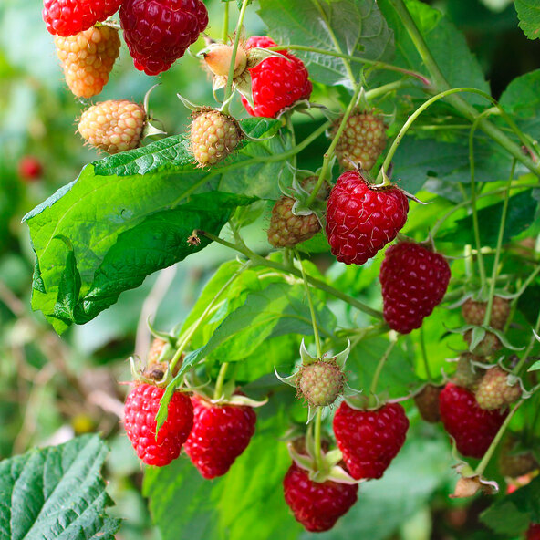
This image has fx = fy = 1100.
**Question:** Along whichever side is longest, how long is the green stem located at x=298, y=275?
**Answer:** About 56 millimeters.

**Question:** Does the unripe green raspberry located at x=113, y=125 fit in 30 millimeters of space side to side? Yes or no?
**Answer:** Yes.

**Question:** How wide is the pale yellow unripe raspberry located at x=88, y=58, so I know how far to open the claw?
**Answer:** 16 millimeters wide.

